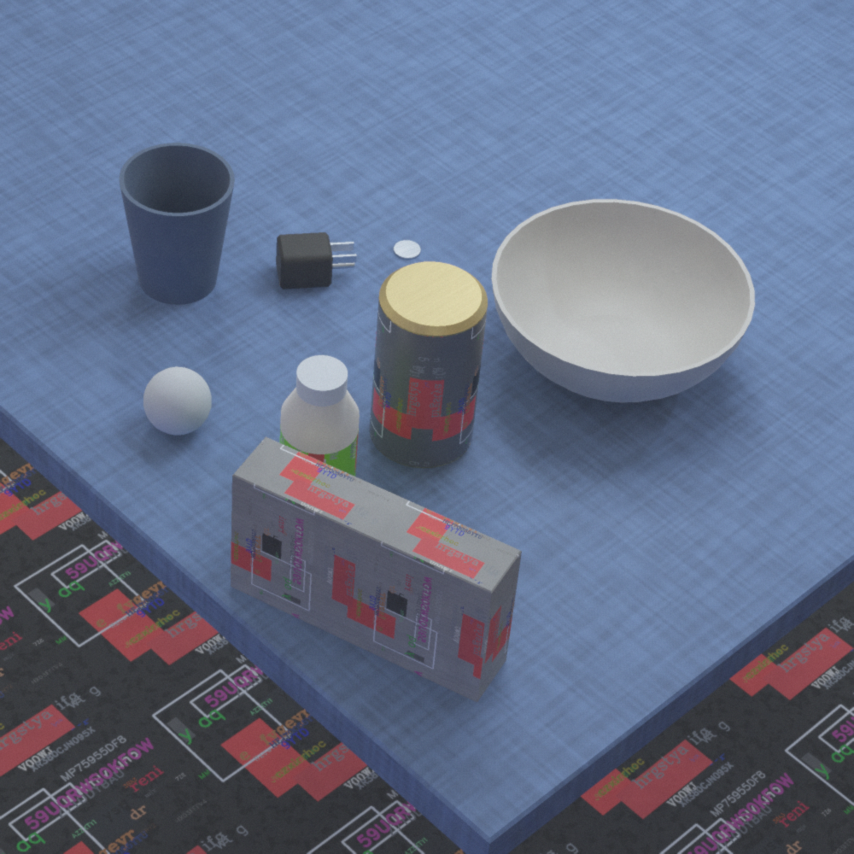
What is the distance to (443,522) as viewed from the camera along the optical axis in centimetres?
135.5

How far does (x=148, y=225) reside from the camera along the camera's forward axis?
5.098 ft

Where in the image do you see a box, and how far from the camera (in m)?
(372, 568), 1.359 m

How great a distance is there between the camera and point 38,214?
1.666m

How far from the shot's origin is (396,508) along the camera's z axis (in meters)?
1.360

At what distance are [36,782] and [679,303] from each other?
98.6 centimetres

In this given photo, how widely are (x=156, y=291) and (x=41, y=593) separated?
951 mm

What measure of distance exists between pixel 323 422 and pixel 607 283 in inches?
11.79

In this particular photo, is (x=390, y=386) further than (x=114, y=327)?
No

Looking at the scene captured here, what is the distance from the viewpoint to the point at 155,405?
149.8cm

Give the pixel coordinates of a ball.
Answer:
(177, 400)

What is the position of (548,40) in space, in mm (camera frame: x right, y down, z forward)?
(93, -297, 1850)

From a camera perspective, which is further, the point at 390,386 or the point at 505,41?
the point at 505,41

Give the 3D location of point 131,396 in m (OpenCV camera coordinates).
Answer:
(-0.189, -0.019, 1.546)

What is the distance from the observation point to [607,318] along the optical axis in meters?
1.624

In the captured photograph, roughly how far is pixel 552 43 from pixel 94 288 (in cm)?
44.3

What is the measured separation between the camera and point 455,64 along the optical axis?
1.820 m

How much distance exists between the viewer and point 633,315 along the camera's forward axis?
1627 millimetres

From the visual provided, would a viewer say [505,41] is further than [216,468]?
Yes
